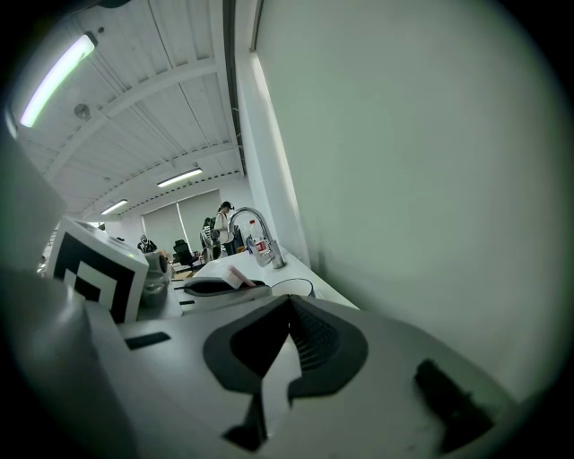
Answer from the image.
distance camera to point column 233, row 299: 0.105 metres.
distance camera to point column 184, row 159: 2.453 metres.
distance camera to point column 179, row 290: 0.097 metres.
distance camera to point column 322, row 332: 0.065 metres.
distance camera to point column 355, row 202: 0.350 metres.
